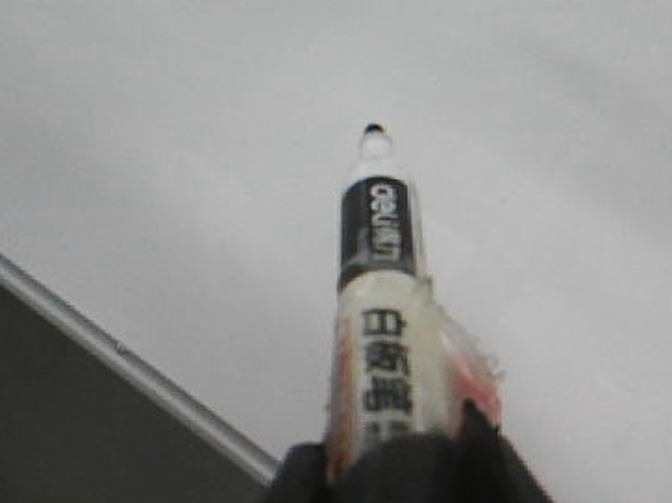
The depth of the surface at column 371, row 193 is 17 cm.
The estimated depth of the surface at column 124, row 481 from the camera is 101 cm.
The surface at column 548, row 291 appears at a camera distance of 30 cm.
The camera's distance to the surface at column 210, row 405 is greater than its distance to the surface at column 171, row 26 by 6 cm.
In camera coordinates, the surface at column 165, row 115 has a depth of 40 cm.
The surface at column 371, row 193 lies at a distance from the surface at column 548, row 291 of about 16 cm.
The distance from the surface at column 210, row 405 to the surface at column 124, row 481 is 62 cm.
